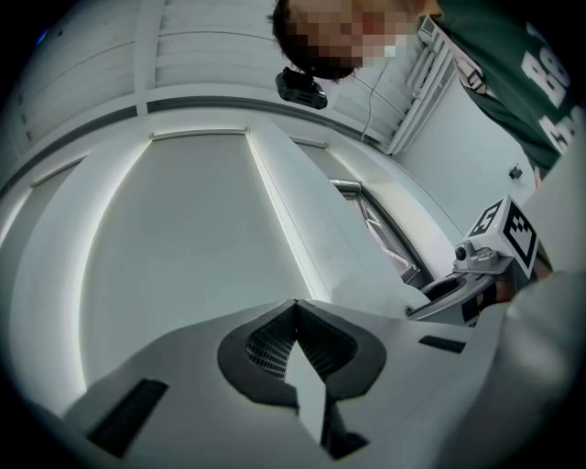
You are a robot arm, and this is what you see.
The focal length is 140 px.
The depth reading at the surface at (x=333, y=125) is 147.1 cm.
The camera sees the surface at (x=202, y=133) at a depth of 82.2 cm.
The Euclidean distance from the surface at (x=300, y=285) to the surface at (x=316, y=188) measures 28.4 cm.
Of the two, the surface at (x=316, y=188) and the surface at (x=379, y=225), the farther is the surface at (x=379, y=225).
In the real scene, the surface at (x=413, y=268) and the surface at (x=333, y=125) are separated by 180.3 cm, point to point.
